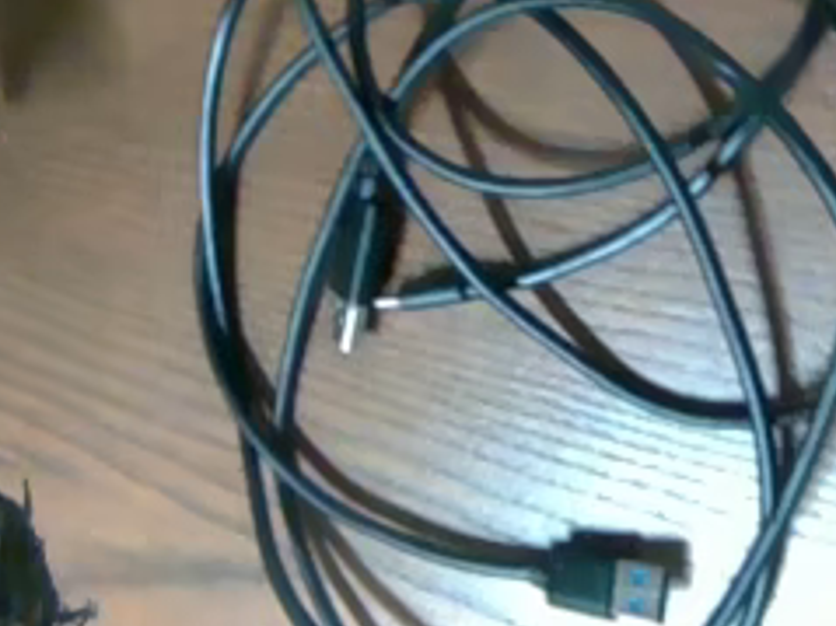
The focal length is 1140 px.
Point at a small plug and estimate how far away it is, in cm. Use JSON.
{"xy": [606, 575], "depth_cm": 25.9}
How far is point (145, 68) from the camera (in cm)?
32.8
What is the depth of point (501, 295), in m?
0.268
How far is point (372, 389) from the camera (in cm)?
29.5
